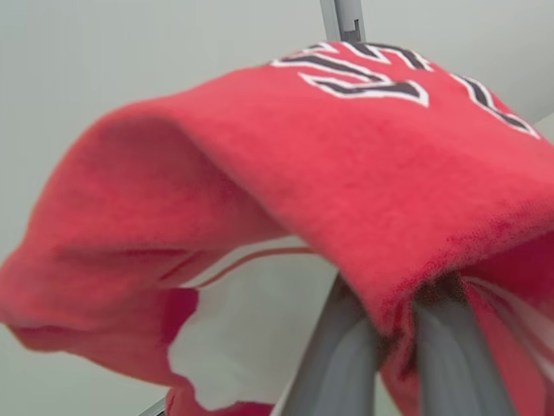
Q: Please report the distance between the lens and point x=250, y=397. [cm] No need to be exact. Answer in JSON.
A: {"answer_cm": 14}
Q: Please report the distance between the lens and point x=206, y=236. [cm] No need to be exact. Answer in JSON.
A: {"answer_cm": 11}
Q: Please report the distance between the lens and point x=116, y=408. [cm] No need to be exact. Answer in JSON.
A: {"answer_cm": 73}
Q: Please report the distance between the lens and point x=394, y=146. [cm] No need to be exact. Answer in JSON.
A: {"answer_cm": 8}
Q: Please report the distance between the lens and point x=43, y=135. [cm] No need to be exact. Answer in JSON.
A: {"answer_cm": 58}
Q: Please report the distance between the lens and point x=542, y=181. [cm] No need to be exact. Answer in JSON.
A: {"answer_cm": 7}
